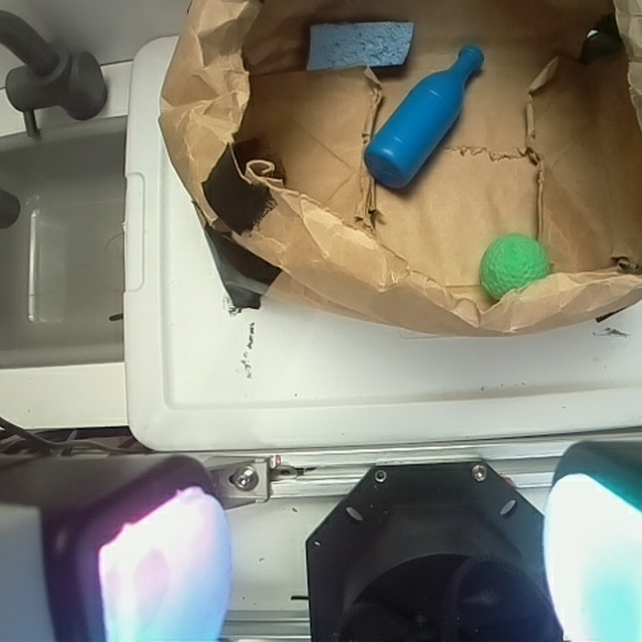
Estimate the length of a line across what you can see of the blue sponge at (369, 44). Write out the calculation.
Real size ≈ 6.8 cm
Endpoints: (310, 47), (411, 43)
Size in the image = √((411 - 310)² + (47 - 43)²) = 101 px
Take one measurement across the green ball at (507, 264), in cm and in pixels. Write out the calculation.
Real size ≈ 4.0 cm
Endpoints: (480, 278), (543, 247)
Size in the image = √((543 - 480)² + (278 - 247)²) = 70 px
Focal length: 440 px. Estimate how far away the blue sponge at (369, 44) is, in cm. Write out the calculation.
Depth = focal length · real size / size in the image = 440 · 6.8 / 101 = 29.6 cm
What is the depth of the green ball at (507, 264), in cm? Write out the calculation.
Depth = focal length · real size / size in the image = 440 · 4.0 / 70 = 25.1 cm
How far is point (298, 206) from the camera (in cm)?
16.8
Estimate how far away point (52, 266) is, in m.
0.375
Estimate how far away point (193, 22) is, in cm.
19.4
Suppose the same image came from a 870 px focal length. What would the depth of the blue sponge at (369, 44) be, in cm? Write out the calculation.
Depth = focal length · real size / size in the image = 870 · 6.8 / 101 = 58.6 cm
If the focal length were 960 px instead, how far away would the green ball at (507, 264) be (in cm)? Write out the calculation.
Depth = focal length · real size / size in the image = 960 · 4.0 / 70 = 54.9 cm
